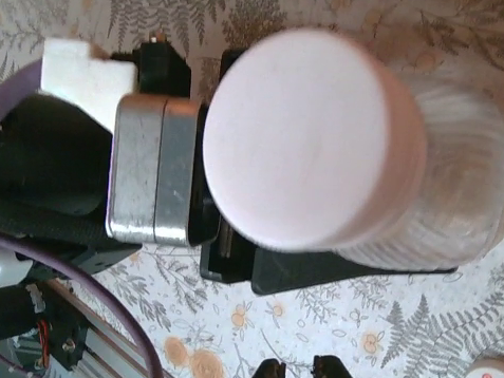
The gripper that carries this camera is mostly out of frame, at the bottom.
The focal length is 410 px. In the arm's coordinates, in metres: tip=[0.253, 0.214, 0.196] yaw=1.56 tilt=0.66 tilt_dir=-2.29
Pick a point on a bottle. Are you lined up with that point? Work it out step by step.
Bottle: at (333, 155)
Going straight down, the gripper lands at: (450, 273)
Offset right in the picture ~ 0.018 m, after correcting for the viewing angle (in raw pixels, the point is left of the landing spot)
Offset up in the picture ~ 0.047 m
Picture right, in the arm's axes = (cos(yaw), sin(yaw)) = (cos(1.56), sin(1.56)) = (0.011, 1.000)
Picture up, in the arm's axes = (-sin(yaw), cos(yaw)) = (-1.000, 0.011)
Move = offset right * picture right + offset up * picture up = 0.018 * (0.011, 1.000) + 0.047 * (-1.000, 0.011) = (-0.047, 0.019) m
New position = tip + move = (0.253, 0.214) + (-0.047, 0.019) = (0.206, 0.233) m
Distance to move = sqrt((-0.047)**2 + 0.019**2) = 0.051 m
Lined up (within 0.02 m)? 0.051 >= 0.02, so no
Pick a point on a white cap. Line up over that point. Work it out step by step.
White cap: at (314, 139)
Going straight down, the gripper lands at: (450, 273)
Offset right in the picture ~ 0.015 m, after correcting for the viewing angle (in raw pixels, the point is left of the landing spot)
Offset up in the picture ~ 0.050 m
Picture right, in the arm's axes = (cos(yaw), sin(yaw)) = (cos(1.56), sin(1.56)) = (0.011, 1.000)
Picture up, in the arm's axes = (-sin(yaw), cos(yaw)) = (-1.000, 0.011)
Move = offset right * picture right + offset up * picture up = 0.015 * (0.011, 1.000) + 0.050 * (-1.000, 0.011) = (-0.050, 0.016) m
New position = tip + move = (0.253, 0.214) + (-0.050, 0.016) = (0.203, 0.230) m
Distance to move = sqrt((-0.050)**2 + 0.016**2) = 0.052 m
Lined up to begin with (within 0.02 m)? 0.052 >= 0.02, so no
